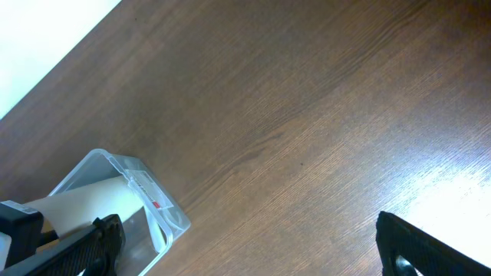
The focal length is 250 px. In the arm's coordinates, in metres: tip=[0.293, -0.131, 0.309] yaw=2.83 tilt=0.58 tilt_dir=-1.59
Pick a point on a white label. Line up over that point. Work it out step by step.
White label: pixel (19, 207)
Spot straight below the gripper: (280, 182)
Gap right in the image ≈ -0.210 m
Gap up in the image ≈ -0.012 m
Image right, in the arm's axes = (cos(yaw), sin(yaw)) = (cos(2.83), sin(2.83)) = (-0.952, 0.307)
Image up, in the arm's axes = (-sin(yaw), cos(yaw)) = (-0.307, -0.952)
Move = gap right × image right + gap up × image up = -0.210 × (-0.952, 0.307) + (-0.012) × (-0.307, -0.952) = (0.204, -0.053) m
Target = tip + move = (0.293, -0.131) + (0.204, -0.053) = (0.497, -0.184) m
Distance to move = √(0.204² + (-0.053)²) = 0.211 m
Lined up already (within 0.02 m)? 0.211 ≥ 0.02, so no
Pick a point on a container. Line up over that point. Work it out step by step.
Container: pixel (152, 244)
Spot straight below the gripper: (280, 182)
Gap right in the image ≈ -0.223 m
Gap up in the image ≈ -0.113 m
Image right, in the arm's axes = (cos(yaw), sin(yaw)) = (cos(2.83), sin(2.83)) = (-0.952, 0.307)
Image up, in the arm's axes = (-sin(yaw), cos(yaw)) = (-0.307, -0.952)
Move = gap right × image right + gap up × image up = -0.223 × (-0.952, 0.307) + (-0.113) × (-0.307, -0.952) = (0.247, 0.039) m
Target = tip + move = (0.293, -0.131) + (0.247, 0.039) = (0.540, -0.092) m
Distance to move = √(0.247² + 0.039²) = 0.250 m
Lined up already (within 0.02 m)? 0.250 ≥ 0.02, so no
